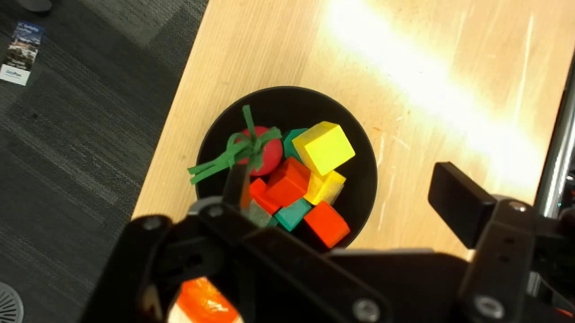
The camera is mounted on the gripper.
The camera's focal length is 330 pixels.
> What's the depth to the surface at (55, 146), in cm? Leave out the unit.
112.6
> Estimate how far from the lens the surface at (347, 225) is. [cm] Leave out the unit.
31.9
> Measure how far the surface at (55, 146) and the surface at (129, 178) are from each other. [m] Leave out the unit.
0.263
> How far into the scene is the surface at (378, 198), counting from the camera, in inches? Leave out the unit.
15.5
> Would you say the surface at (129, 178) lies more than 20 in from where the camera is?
Yes
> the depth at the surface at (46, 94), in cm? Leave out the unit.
113.0
